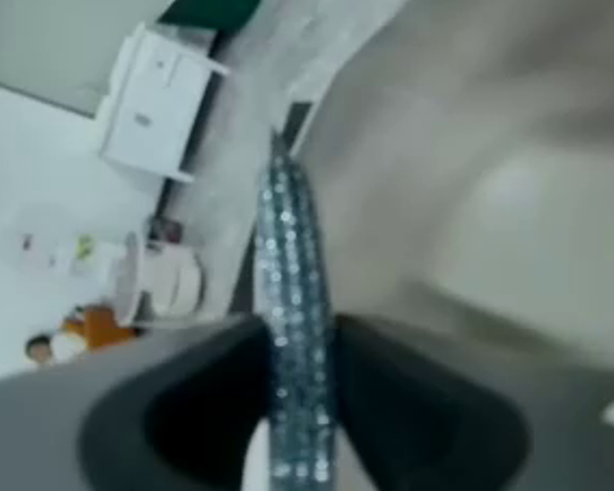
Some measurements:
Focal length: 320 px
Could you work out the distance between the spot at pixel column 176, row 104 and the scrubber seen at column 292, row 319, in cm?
Around 253.3 cm, point to point.
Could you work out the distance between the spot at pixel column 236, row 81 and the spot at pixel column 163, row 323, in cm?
Around 197.2 cm, point to point.
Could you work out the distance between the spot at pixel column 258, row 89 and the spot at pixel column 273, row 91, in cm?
Around 19.9 cm, point to point.
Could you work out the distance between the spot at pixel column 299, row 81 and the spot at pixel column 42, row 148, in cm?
Around 216.1 cm, point to point.
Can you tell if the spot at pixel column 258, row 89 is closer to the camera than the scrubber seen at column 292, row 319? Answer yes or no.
no
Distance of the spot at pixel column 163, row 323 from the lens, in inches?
It's 97.2 in away.
